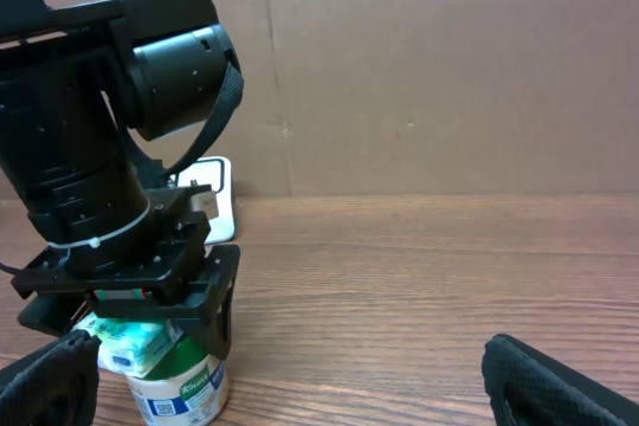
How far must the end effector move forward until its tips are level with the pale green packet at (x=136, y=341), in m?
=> 0.094 m or so.
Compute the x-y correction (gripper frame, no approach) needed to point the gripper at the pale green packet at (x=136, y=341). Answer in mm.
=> The gripper should go 94 mm left and 86 mm down.
